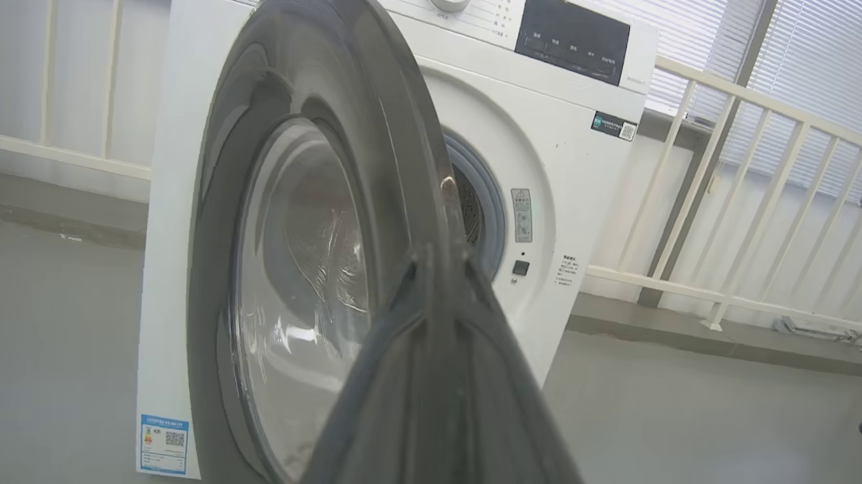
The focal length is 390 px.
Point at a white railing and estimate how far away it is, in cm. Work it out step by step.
Position in the image: (727, 296)
Edges: (759, 311), (828, 120)
Size in the image = √((828 − 759)² + (311 − 120)²) = 203 px
Actual size ≈ 89.2 cm
Distance from the camera = focal length × actual size / size in the image = 390 × 89.2 / 203 = 171.4 cm
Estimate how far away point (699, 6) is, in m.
1.521
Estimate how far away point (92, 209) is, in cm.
127.4
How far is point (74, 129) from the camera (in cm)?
132.3
